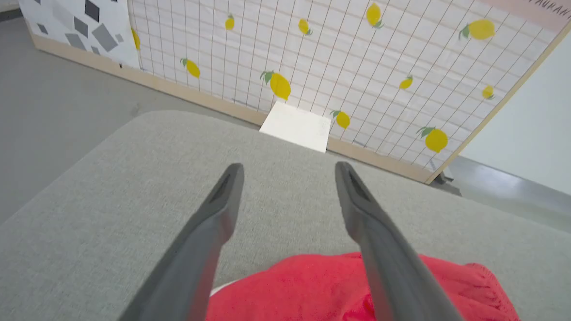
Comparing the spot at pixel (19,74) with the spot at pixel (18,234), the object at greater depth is the spot at pixel (19,74).
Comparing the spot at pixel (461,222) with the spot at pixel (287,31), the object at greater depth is the spot at pixel (287,31).
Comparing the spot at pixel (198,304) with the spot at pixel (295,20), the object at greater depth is the spot at pixel (295,20).
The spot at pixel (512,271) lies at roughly 301 millimetres from the camera.
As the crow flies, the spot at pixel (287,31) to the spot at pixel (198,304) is 772 millimetres.
